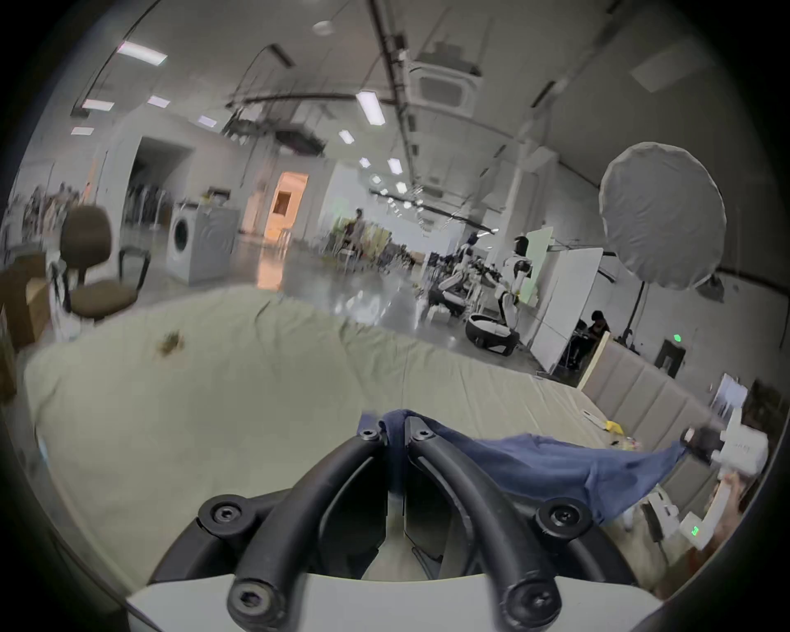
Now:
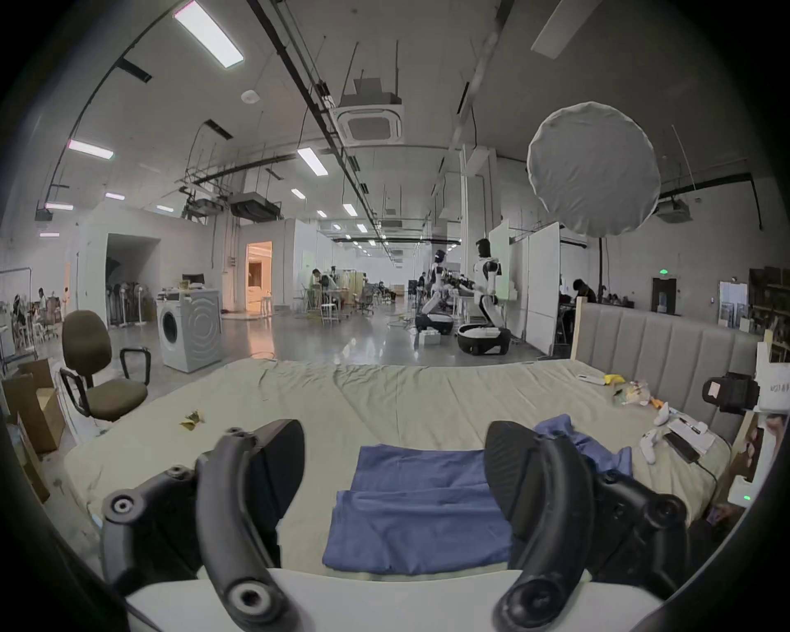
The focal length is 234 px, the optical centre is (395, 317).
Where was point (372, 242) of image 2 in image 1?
[407, 204]
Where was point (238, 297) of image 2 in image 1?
[259, 221]
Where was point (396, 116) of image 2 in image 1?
[472, 88]
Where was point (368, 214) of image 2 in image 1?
[411, 175]
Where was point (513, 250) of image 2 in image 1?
[547, 258]
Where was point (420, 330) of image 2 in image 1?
[431, 304]
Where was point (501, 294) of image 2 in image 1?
[523, 297]
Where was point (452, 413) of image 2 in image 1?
[460, 411]
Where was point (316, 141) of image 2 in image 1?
[380, 89]
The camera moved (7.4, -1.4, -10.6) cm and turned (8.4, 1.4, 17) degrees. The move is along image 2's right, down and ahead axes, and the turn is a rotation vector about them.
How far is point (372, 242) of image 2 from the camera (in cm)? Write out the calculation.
Same point in image 1: (407, 204)
Lens distortion: too large to triangulate
Depth ~ 754.1 cm
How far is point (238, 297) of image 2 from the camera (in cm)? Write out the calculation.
Same point in image 1: (259, 221)
Lens distortion: too large to triangulate
Depth ~ 645.9 cm
